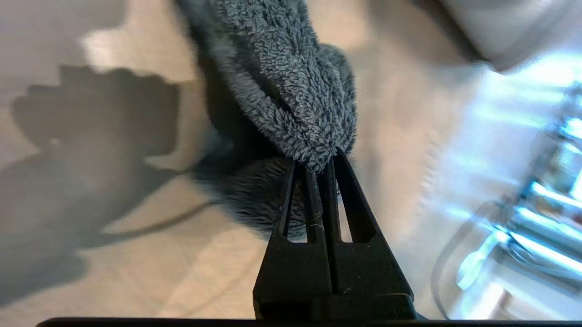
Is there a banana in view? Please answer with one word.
No

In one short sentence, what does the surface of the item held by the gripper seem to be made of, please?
It seems to be made of a soft, fluffy fabric.

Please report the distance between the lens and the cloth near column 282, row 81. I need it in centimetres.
Roughly 12.9cm

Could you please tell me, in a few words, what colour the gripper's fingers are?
Black.

